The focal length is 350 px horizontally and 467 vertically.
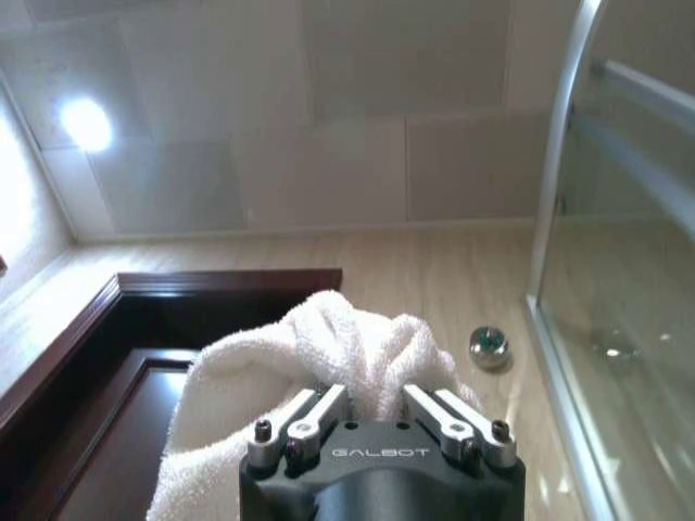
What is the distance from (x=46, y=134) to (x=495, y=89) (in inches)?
64.68

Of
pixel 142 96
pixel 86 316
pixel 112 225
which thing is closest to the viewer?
pixel 86 316

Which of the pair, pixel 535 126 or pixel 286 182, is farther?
pixel 286 182

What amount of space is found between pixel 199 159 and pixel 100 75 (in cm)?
38.4

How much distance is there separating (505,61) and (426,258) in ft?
1.636

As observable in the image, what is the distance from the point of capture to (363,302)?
1.039 m

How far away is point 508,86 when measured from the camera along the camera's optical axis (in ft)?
3.511

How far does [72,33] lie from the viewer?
3.917 ft

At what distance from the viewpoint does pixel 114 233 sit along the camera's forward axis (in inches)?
59.10

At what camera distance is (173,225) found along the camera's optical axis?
143.6cm

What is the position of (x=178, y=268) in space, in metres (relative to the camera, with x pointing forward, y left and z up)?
(1.307, 0.639, -0.009)

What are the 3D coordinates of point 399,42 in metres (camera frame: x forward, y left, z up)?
(1.069, -0.146, 0.506)

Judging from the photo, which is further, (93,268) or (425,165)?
(93,268)

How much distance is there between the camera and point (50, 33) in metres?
1.205

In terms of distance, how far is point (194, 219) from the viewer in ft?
4.629

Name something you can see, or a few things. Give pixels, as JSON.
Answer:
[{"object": "glass shower screen", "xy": [636, 272]}, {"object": "white towel", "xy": [325, 364]}]

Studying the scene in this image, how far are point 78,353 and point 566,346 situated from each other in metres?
1.302

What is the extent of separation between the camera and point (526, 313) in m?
0.920
